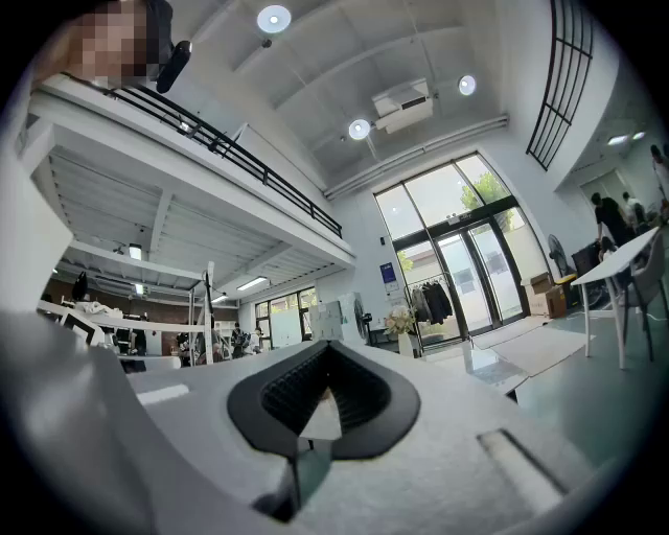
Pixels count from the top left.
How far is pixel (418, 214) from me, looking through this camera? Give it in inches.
Approximately 147.5 inches.
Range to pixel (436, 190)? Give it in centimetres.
Approximately 364.1 centimetres.
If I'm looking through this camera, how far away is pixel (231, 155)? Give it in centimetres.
It's roughly 205.9 centimetres from the lens.
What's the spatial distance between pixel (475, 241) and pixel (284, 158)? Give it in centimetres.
Around 504.8 centimetres.
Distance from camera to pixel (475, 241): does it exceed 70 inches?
yes
